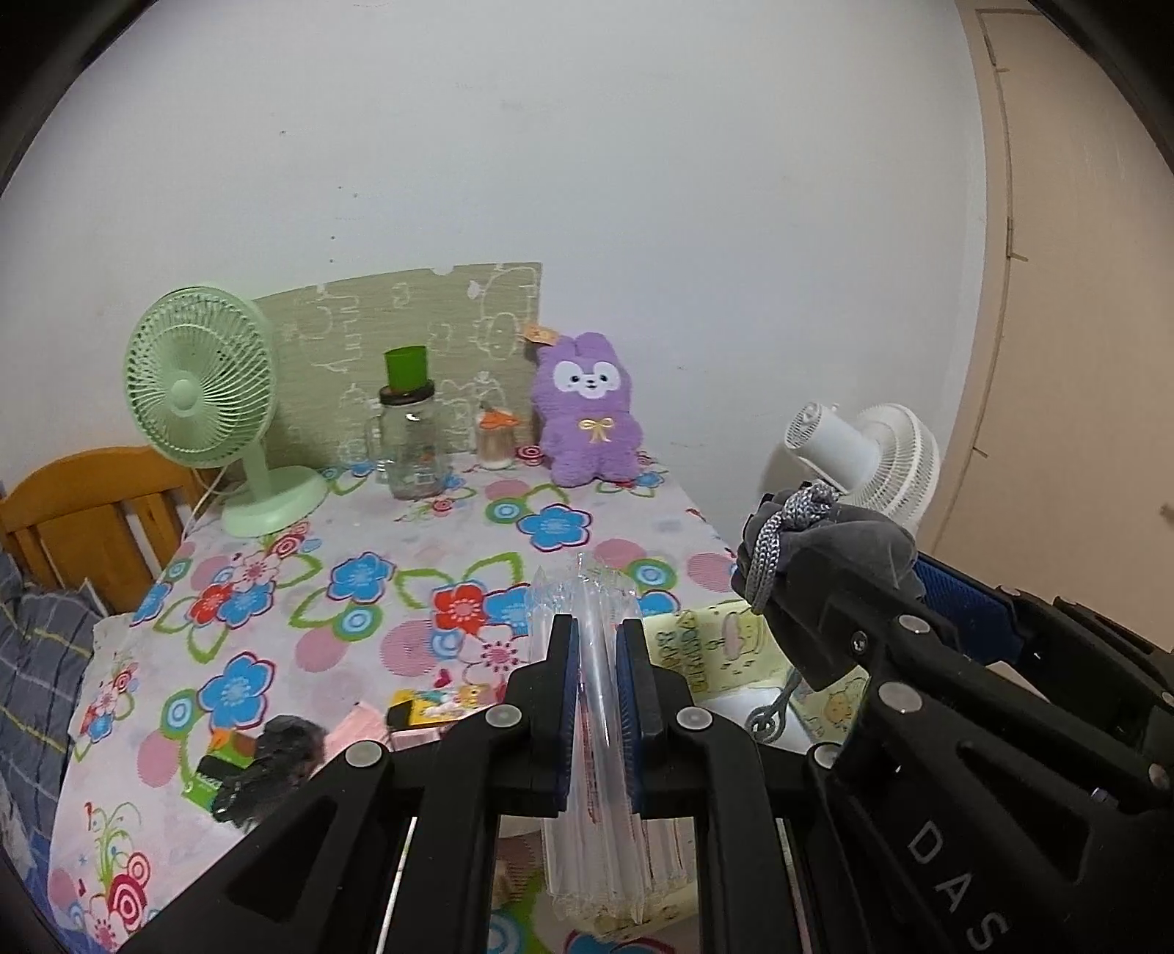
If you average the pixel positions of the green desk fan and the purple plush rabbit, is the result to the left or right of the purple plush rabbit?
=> Left
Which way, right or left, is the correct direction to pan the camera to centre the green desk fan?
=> Left
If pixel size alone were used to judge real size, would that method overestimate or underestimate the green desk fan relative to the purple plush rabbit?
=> Overestimate
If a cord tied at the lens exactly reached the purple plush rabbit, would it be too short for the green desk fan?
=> No
